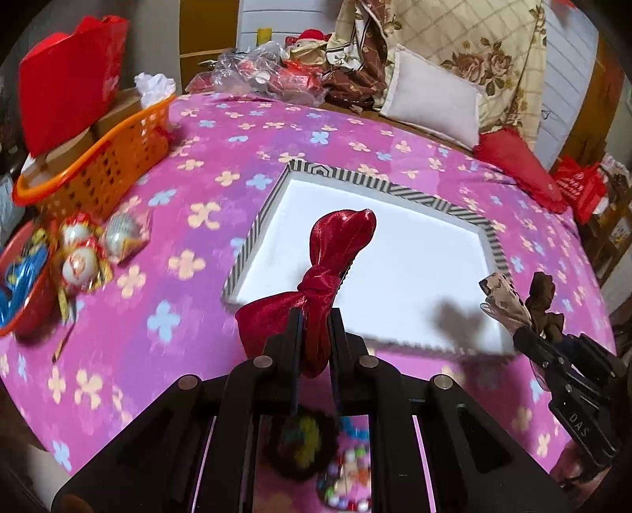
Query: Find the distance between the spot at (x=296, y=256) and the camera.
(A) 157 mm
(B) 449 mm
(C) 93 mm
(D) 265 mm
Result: D
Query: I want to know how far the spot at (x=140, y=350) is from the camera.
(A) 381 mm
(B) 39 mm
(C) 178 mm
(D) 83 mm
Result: C
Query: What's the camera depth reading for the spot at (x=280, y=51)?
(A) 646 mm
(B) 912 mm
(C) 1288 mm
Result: A
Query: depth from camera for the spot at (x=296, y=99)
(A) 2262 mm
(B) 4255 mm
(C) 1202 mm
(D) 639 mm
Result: D
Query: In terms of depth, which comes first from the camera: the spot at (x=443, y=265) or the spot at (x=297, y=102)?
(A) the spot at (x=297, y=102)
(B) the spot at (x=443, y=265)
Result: B
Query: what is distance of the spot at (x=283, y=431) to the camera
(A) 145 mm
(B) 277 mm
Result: A
